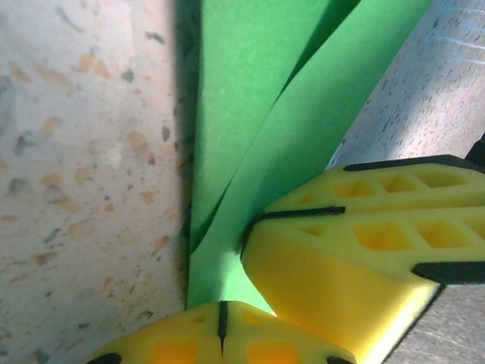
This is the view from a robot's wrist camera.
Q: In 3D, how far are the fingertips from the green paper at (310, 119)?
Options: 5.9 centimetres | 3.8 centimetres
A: 5.9 centimetres
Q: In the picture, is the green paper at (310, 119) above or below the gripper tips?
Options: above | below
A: above
